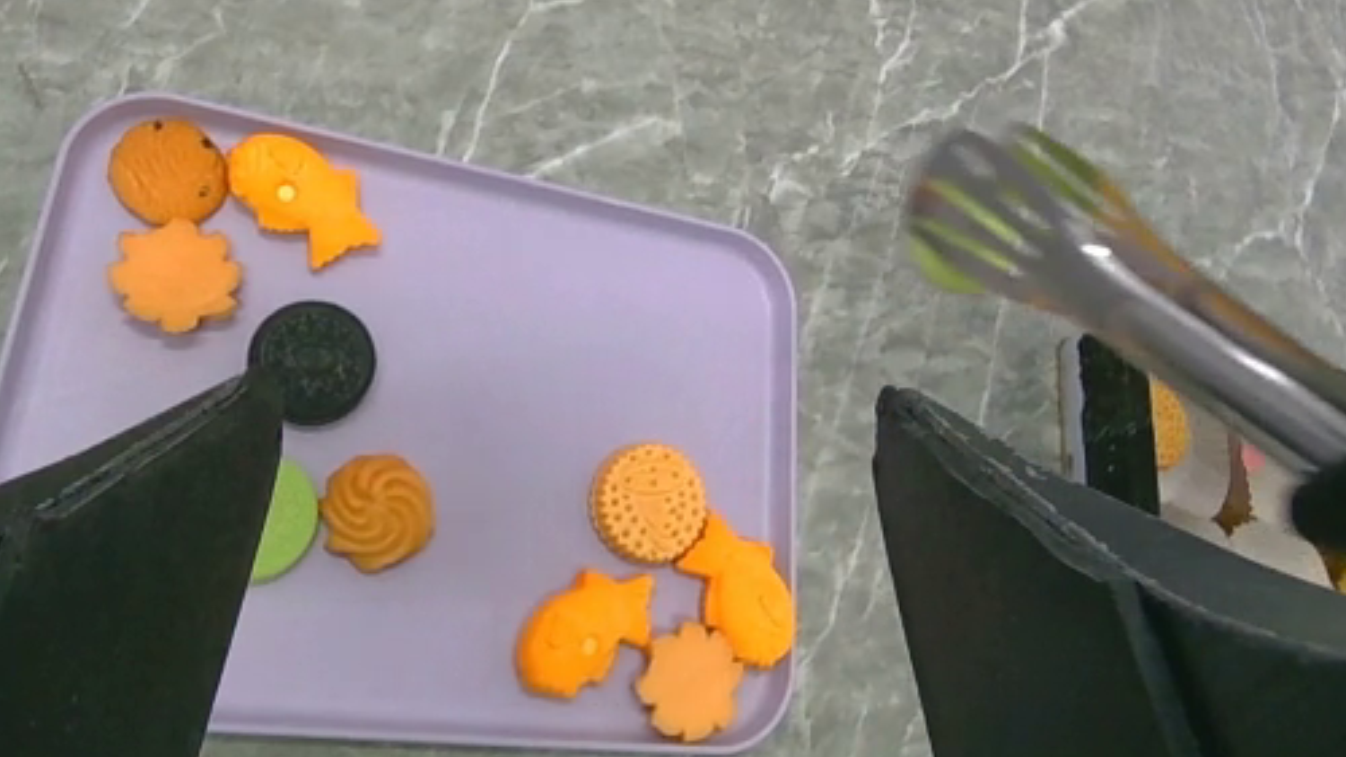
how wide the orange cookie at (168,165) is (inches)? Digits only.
1.6
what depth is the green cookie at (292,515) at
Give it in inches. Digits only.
14.5
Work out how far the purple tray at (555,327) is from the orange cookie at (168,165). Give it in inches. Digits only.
6.4
